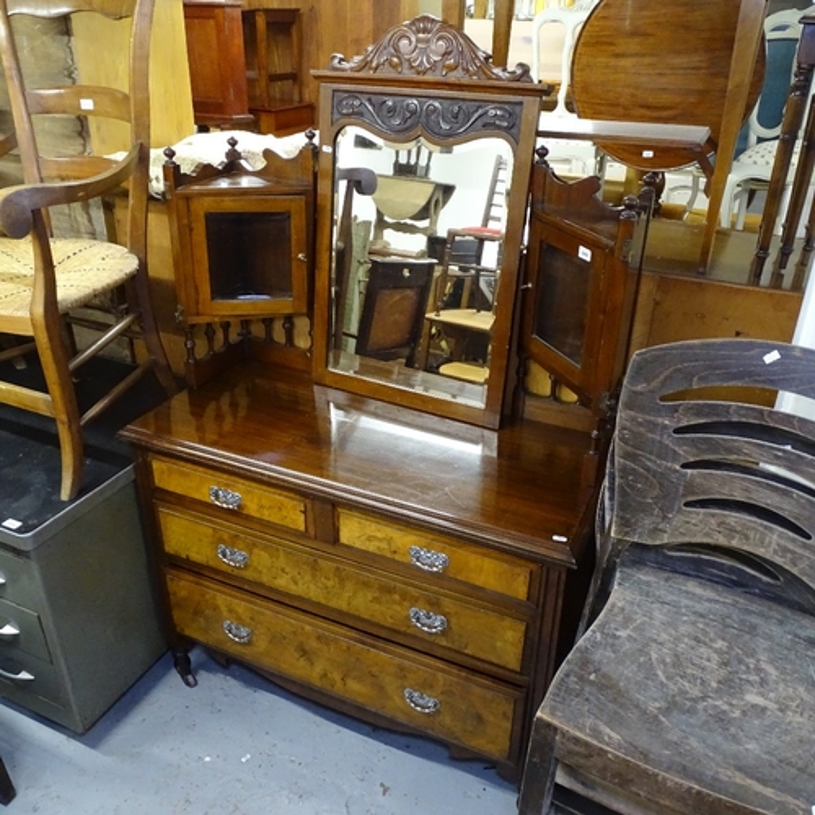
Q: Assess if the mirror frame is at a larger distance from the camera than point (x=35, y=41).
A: no
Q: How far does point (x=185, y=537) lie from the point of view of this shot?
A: In camera coordinates, point (x=185, y=537) has a depth of 2.86 m.
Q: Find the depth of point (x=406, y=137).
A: The estimated depth of point (x=406, y=137) from the camera is 2.62 m.
